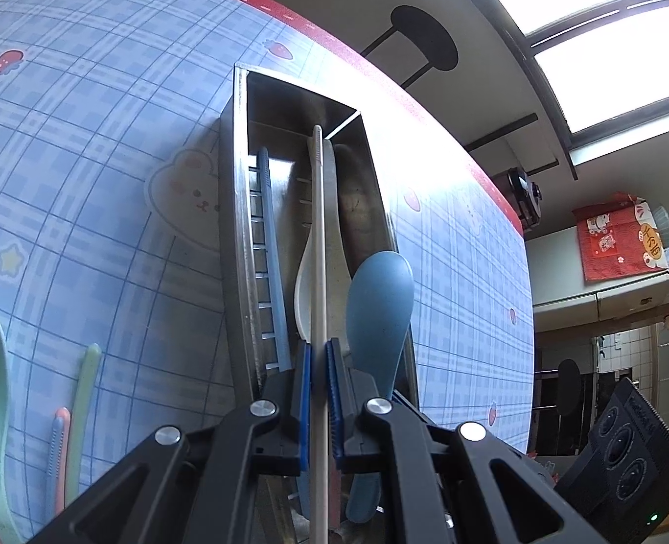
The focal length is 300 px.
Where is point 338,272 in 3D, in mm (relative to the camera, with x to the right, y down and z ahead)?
(2, 0, 172)

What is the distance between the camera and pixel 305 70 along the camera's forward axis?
0.223 meters

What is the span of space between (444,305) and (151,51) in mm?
315

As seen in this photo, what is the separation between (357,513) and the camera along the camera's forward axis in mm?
123

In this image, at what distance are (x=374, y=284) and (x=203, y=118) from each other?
13.9 cm

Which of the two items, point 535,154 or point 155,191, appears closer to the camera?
point 155,191

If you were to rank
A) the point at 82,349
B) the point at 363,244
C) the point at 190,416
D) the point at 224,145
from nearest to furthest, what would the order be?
the point at 82,349, the point at 190,416, the point at 224,145, the point at 363,244

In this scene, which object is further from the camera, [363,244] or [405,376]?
[363,244]

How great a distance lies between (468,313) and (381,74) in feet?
0.972

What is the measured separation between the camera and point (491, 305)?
13.48 inches

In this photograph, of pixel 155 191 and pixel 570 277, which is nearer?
pixel 155 191

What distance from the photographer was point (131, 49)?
12.4 cm

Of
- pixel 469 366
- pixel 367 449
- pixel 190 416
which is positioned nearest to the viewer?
pixel 367 449

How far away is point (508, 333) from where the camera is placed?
14.62 inches

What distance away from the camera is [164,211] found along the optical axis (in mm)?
130

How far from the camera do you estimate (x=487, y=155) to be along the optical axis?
125.1cm

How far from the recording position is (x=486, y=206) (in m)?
0.409

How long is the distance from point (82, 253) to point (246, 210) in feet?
0.262

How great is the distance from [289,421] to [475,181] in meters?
0.439

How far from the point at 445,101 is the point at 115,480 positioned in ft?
4.348

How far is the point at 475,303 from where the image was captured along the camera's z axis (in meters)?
0.312

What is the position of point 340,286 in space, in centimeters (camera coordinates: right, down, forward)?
(0.3, 0.8, 17.0)

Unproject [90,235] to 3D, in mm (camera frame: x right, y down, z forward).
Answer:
(-110, -17, 103)
